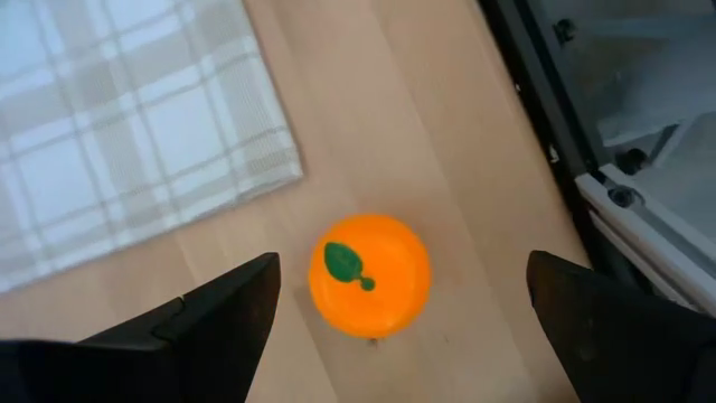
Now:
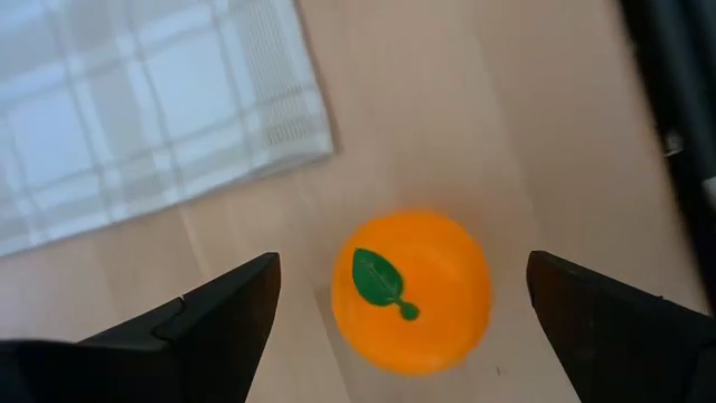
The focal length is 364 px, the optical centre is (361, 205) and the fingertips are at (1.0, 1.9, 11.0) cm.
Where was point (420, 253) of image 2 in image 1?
[373, 242]
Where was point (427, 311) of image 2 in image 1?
[381, 284]
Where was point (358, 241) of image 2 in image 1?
[327, 238]
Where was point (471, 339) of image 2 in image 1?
[416, 306]
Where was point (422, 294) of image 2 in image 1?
[376, 271]
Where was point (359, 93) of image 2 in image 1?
[321, 131]
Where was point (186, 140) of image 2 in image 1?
[181, 175]
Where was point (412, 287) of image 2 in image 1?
[369, 266]
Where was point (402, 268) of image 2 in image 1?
[361, 252]
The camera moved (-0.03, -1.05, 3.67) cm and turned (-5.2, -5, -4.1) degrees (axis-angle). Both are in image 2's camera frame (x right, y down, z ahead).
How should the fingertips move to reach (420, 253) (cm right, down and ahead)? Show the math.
Match in image 1: (373, 242)
Lens distortion: small
Corrected for the turn = (373, 242) rotated by (5.2, 5, 4.1) degrees = (403, 211)
Disparity in y = 211 - 253 = -42 px
Pixels from centre = 211 - 205 = 6 px
Depth = (focal length × move down - pixels from centre × move ahead) / disparity = (364 × (-1.05) - 6 × 3.67) / (-42) = (-382.2 - 22.02) / (-42) = -404.22 / (-42) = 9.6 cm
Right of the camera = (x - centre x) × depth / focal length = (420 - 361) × 9.6 / 364 = 1.6 cm
Down from the camera = (y - centre y) × depth / focal length = (253 - 205) × 9.6 / 364 = 1.3 cm
From the fingertips = (right, down, depth) - fingertips = (1.6, 1.3, 9.6) - (1.0, 1.9, 11.0) = (0.6, -0.6, -1.4) cm
Would the fingertips close on that exact spot? maybe
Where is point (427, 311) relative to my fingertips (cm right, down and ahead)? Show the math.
Match in image 1: (381, 284)
Lens distortion: small
Corrected for the turn = (381, 284) rotated by (5.2, 5, 4.1) degrees = (408, 253)
Disparity in y = 253 - 311 = -58 px
Pixels from centre = 253 - 205 = 48 px
Depth = (focal length × move down - pixels from centre × move ahead) / disparity = (364 × (-1.05) - 48 × 3.67) / (-58) = (-382.2 - 176.16) / (-58) = -558.36 / (-58) = 9.6 cm
Right of the camera = (x - centre x) × depth / focal length = (427 - 361) × 9.6 / 364 = 1.7 cm
Down from the camera = (y - centre y) × depth / focal length = (311 - 205) × 9.6 / 364 = 2.8 cm
From the fingertips = (right, down, depth) - fingertips = (1.7, 2.8, 9.6) - (1.0, 1.9, 11.0) = (0.7, 0.9, -1.4) cm
Would the fingertips close on that exact spot? yes
